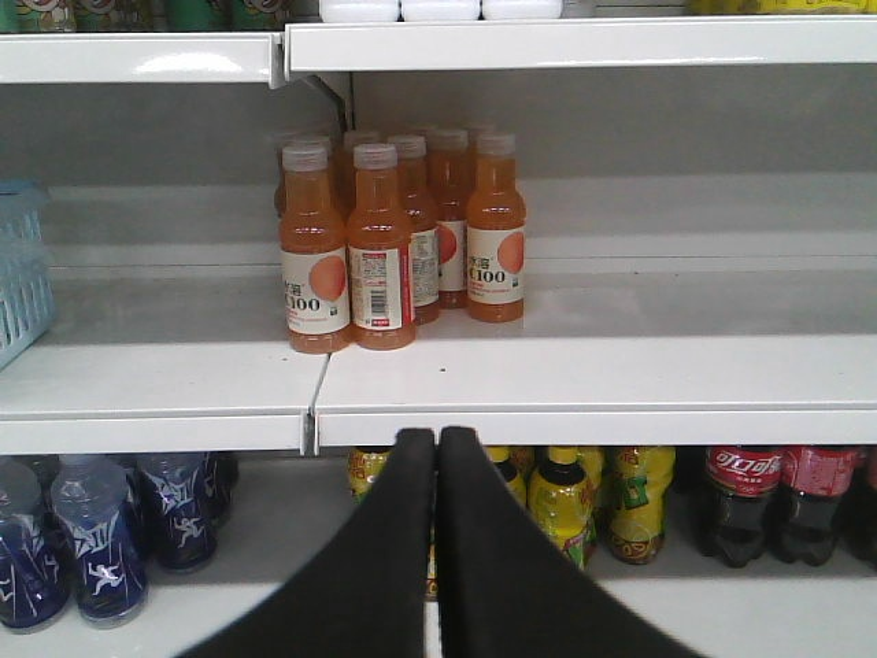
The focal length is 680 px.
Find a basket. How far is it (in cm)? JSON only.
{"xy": [25, 294], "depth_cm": 67.0}
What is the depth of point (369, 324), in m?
0.666
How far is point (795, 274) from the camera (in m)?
0.858
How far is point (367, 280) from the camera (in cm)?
64.8
